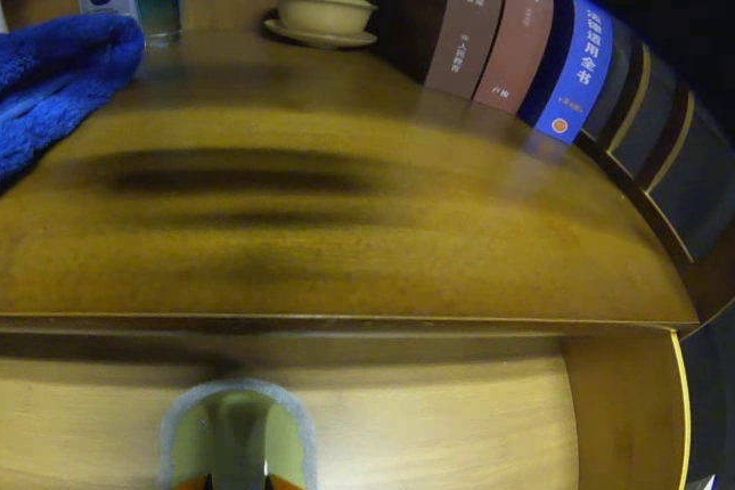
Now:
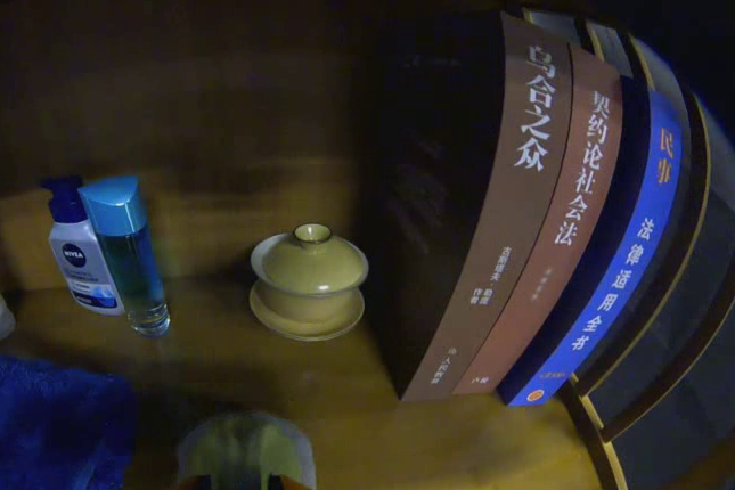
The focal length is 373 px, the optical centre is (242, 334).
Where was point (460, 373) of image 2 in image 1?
[479, 70]
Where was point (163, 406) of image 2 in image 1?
[166, 75]
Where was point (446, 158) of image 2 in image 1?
out of view
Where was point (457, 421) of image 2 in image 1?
[484, 119]
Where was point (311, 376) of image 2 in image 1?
[326, 66]
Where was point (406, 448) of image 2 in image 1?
[435, 115]
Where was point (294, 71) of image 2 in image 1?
out of view
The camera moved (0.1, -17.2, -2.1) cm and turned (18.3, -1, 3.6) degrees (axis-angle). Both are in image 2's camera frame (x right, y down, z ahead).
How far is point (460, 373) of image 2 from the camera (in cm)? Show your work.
In image 1: (479, 70)
Lens distortion: too large to triangulate
Estimated depth ~ 21.0 cm
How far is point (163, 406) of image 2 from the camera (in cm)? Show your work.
In image 1: (166, 75)
Lens distortion: too large to triangulate
Estimated depth ~ 24.3 cm
